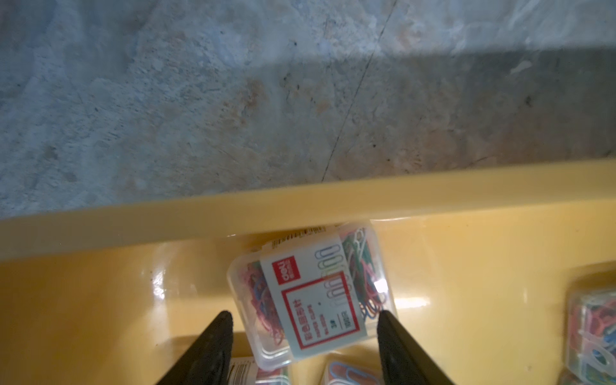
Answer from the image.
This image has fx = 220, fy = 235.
(1) How far away does pixel column 302, row 362 sit from the point where this was shot? (Unit: mm)
Solution: About 128mm.
(2) What's the range from the camera to pixel column 532, row 328? (Unit: mm)
Solution: About 131mm.
(3) Report the depth value at pixel column 207, row 249. (Unit: mm)
Solution: About 114mm.
(4) distance camera pixel column 172, row 99
(Unit: mm)
Solution: About 107mm.
(5) depth of pixel column 287, row 27
(Unit: mm)
Solution: About 104mm.
(6) Camera distance of pixel column 157, row 37? (Unit: mm)
Solution: About 102mm.
(7) distance from camera to pixel column 204, row 15? (Unit: mm)
Solution: About 102mm.
